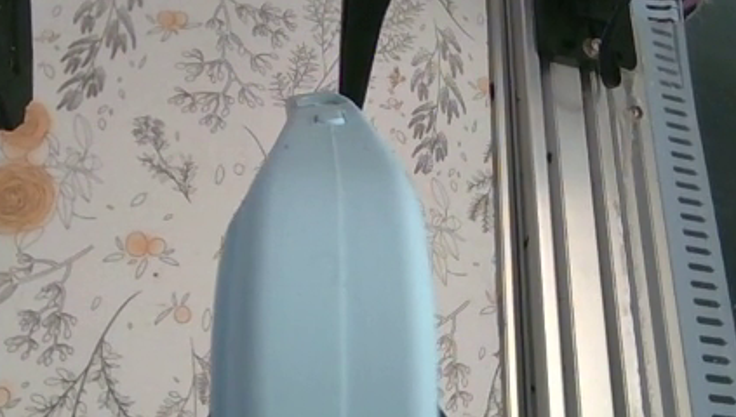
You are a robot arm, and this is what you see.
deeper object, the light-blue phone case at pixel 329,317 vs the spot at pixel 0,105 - the spot at pixel 0,105
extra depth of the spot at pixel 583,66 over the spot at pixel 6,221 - 153 millimeters
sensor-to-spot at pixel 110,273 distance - 368 millimeters
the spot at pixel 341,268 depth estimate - 67 millimeters
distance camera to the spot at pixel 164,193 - 391 millimeters
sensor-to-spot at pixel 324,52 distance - 454 millimeters
